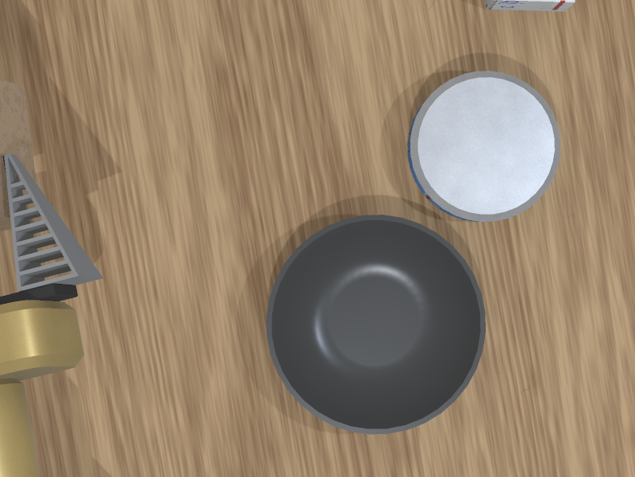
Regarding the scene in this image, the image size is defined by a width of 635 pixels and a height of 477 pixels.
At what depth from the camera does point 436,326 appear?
0.872m

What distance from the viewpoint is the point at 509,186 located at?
842mm

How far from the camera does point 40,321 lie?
707 mm

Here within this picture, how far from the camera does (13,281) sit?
87.7 cm

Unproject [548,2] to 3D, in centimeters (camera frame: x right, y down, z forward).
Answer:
(13.0, -13.2, 84.3)

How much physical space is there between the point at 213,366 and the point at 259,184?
110mm

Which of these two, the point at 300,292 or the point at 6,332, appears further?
the point at 300,292

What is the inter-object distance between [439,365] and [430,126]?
0.139 m

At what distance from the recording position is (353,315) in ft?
2.865

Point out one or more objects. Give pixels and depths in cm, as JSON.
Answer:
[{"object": "bowl", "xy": [375, 324], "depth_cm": 87.3}]

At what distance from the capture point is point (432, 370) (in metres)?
0.867

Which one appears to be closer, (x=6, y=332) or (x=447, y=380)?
(x=6, y=332)

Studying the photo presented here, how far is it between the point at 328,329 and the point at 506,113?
0.530 ft

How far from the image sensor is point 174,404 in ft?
2.880

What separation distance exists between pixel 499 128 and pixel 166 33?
0.202 metres

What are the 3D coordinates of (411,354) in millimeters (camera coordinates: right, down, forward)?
(55, 68, 874)

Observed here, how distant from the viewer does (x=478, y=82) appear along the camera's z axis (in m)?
0.841
